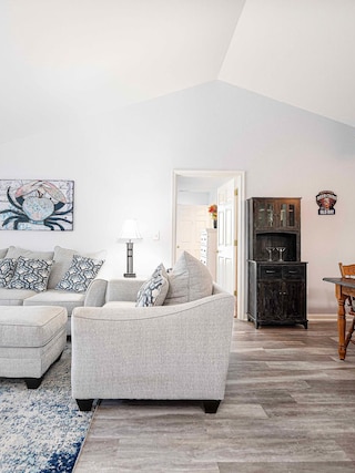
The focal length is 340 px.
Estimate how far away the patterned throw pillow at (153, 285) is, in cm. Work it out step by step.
Opposite edges: (161, 263), (144, 307)
Real size ≈ 32.5 cm
Size in pixels = √((161 - 144)² + (307 - 263)²) = 47 px
Distance = focal length × real size / size in pixels = 340 × 32.5 / 47 = 235.1 cm
